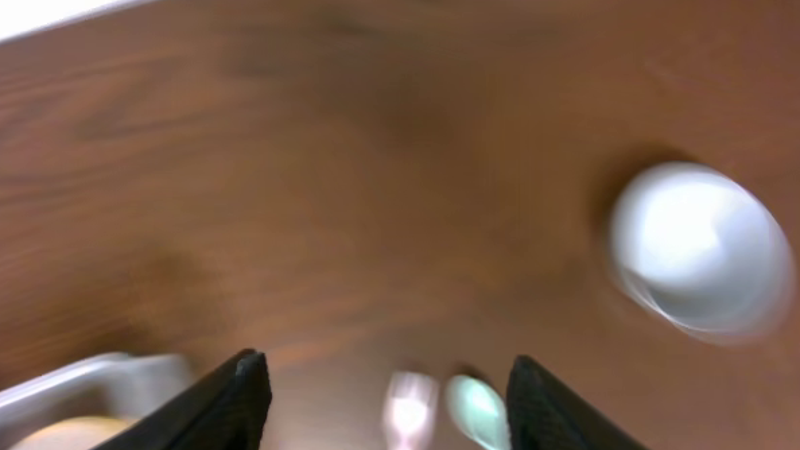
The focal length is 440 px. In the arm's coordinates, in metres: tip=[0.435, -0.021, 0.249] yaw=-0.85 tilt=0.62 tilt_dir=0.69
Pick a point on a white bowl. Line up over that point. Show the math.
White bowl: at (701, 251)
Where the gripper would land: (376, 334)
Offset right in the image ≈ 0.273 m
Offset up in the image ≈ 0.069 m
Image right, in the arm's axes = (cos(yaw), sin(yaw)) = (cos(-0.85), sin(-0.85)) = (0.660, -0.751)
Image up, in the arm's axes = (-sin(yaw), cos(yaw)) = (0.751, 0.660)
Move = offset right · image right + offset up · image up = 0.273 · (0.660, -0.751) + 0.069 · (0.751, 0.660) = (0.232, -0.159) m
Goal = tip + move = (0.435, -0.021) + (0.232, -0.159) = (0.667, -0.180) m
Distance to move = √(0.232² + (-0.159)²) = 0.281 m
Lined up already (within 0.02 m)? 0.281 ≥ 0.02, so no
